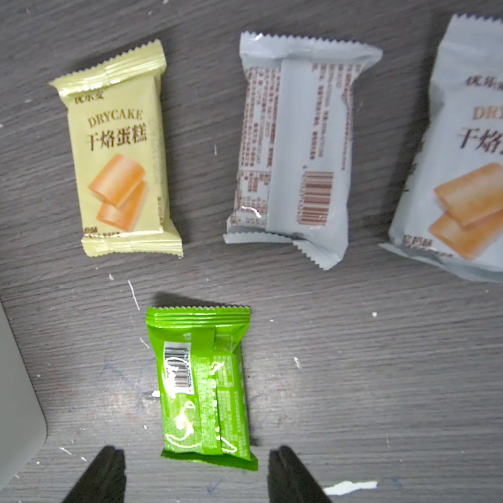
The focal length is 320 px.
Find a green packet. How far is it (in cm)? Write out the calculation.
Location: (195, 336)
Opposite edges: (197, 307), (205, 462)
Apparent size = √((205 - 197)² + (462 - 307)²) = 155 px
Actual size ≈ 8.0 cm
Distance from the camera = focal length × actual size / apparent size = 320 × 8.0 / 155 = 16.5 cm
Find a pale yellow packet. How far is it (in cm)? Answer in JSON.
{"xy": [110, 95], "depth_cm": 14.5}
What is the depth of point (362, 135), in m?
0.138
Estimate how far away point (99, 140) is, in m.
0.150
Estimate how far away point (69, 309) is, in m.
0.189
